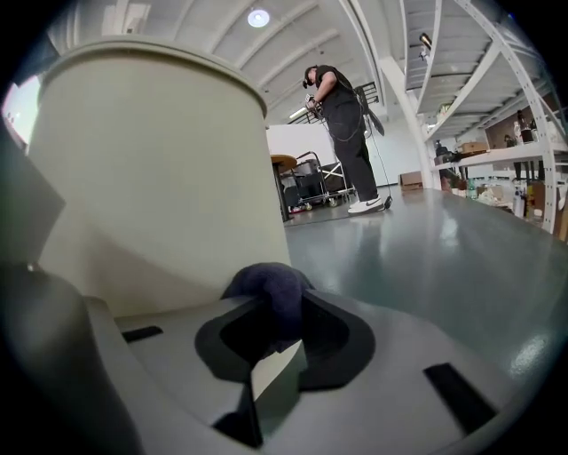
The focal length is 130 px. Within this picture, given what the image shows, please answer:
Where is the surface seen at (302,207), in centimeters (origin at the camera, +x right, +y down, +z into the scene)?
(31.4, -26.3, 227.8)

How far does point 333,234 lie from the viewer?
718mm

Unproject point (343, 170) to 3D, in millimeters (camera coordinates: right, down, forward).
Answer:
(1149, -1007, 2352)

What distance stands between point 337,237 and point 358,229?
5.69 inches

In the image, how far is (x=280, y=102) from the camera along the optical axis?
5.628m

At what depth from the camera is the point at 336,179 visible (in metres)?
2.446

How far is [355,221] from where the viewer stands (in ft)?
2.738

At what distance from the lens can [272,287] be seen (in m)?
0.096

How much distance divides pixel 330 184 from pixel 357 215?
1.762 m

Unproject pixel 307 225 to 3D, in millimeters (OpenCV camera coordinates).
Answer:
(195, 20, 1093)

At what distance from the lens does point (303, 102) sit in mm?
5699

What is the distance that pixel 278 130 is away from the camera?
12.728ft

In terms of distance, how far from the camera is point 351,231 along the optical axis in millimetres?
676

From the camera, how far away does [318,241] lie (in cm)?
66.2
